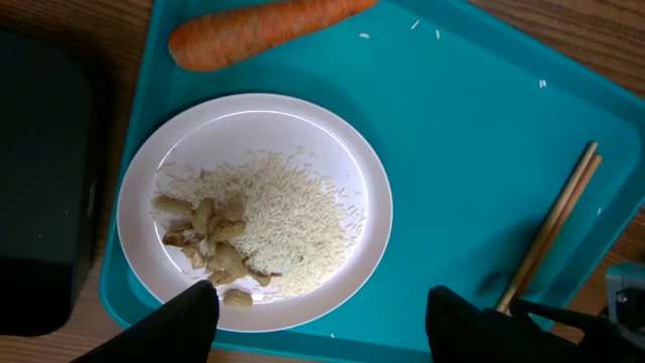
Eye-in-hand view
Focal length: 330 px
Q1. Tell me how much farther the gripper must advance to line up with the plate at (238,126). Reply in plain English.
A1. Only counting the approach direction, the plate is forward of the fingertip plane by 138 mm.

Q2. how much up/down does the arm need to go, in the gripper frame, to face the plate straight on
Reply in plain English.
A2. To bring the jaws onto the plate vertically in the wrist view, the gripper should travel 11 mm up.

Q3. left or right of the jaws: the orange carrot
Reply in plain English.
A3. Compared with the jaws, the orange carrot is off to the left.

Q4. To grab the plate, do I steer left or right? Reply in plain English.
A4. For alignment with the plate, the direction of travel is left.

